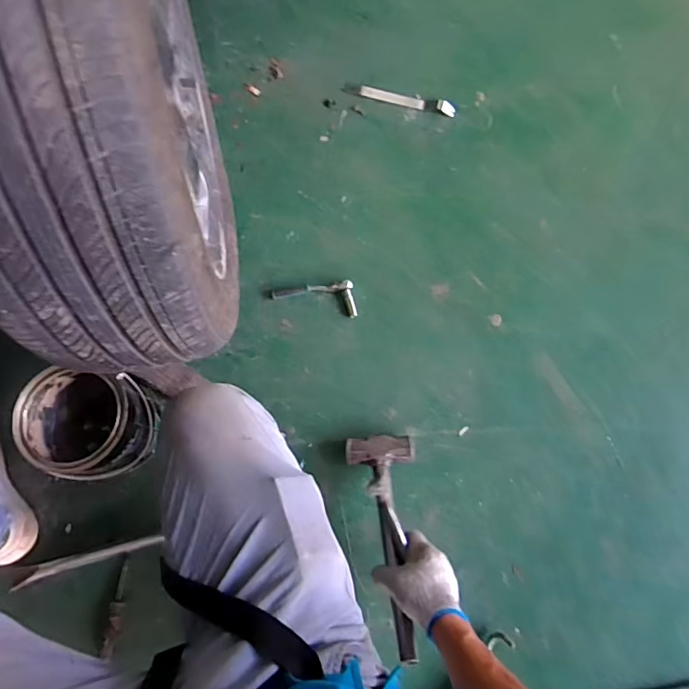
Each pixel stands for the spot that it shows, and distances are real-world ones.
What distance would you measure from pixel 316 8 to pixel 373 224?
528 millimetres

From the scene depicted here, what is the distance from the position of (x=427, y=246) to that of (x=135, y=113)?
0.64 metres

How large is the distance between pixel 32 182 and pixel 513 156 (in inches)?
33.89

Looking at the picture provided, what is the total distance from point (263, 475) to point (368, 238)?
0.54 metres

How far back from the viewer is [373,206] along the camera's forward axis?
971 millimetres

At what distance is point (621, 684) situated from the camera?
0.76 m

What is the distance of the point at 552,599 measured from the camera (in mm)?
785

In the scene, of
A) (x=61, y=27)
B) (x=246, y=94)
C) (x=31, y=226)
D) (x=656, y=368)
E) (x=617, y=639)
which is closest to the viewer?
(x=61, y=27)

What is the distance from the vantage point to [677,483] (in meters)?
0.82

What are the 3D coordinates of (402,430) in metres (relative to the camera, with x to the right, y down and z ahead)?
(0.099, 0.148, 0.870)

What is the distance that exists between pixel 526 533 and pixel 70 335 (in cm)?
71.9

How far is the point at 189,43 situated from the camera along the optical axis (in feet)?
2.78

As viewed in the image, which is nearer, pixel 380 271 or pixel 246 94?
pixel 380 271

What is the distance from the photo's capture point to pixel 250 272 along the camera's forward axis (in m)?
0.96

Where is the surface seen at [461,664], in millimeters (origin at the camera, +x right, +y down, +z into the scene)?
(128, 351, 553)

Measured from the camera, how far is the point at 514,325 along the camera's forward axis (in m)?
0.90

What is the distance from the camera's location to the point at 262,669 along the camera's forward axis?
1.497 feet

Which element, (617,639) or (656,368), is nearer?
(617,639)

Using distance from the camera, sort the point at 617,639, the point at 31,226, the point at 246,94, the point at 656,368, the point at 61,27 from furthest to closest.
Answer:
the point at 246,94, the point at 656,368, the point at 617,639, the point at 31,226, the point at 61,27

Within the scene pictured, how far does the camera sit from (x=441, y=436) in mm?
858

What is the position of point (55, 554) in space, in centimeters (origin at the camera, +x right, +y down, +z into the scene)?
(-46.7, 34.0, 81.5)

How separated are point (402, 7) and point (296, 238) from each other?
0.58 metres
